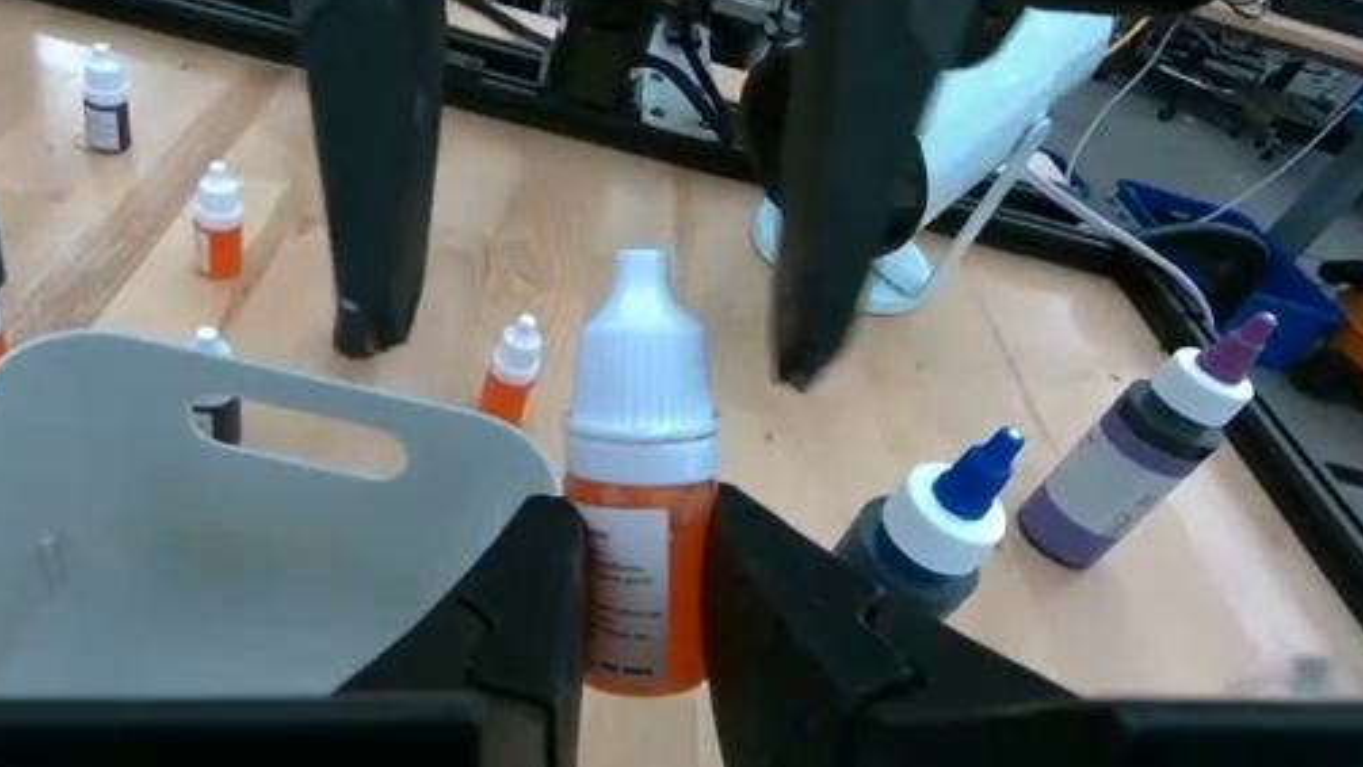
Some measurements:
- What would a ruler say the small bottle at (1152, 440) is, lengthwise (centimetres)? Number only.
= 11.6
